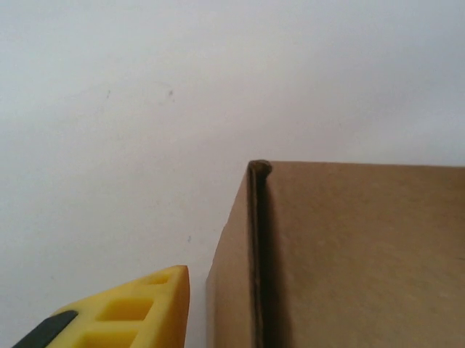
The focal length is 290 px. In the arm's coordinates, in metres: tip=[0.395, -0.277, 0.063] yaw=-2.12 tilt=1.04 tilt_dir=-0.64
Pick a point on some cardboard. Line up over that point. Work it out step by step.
Cardboard: pixel (330, 221)
Where the gripper would land: (235, 279)
Error right in the image ≈ 0.016 m
Error up in the image ≈ 0.005 m
Image right, in the arm's axes = (cos(yaw), sin(yaw)) = (cos(-2.12), sin(-2.12)) = (-0.522, -0.853)
Image up, in the arm's axes = (-sin(yaw), cos(yaw)) = (0.853, -0.522)
Move = error right · image right + error up · image up = 0.016 · (-0.522, -0.853) + 0.005 · (0.853, -0.522) = (-0.004, -0.016) m
New position = tip + move = (0.395, -0.277) + (-0.004, -0.016) = (0.391, -0.293) m
Length of the move = √((-0.004)² + (-0.016)²) = 0.016 m
Already lined up (within 0.02 m)? 0.016 < 0.02, so yes
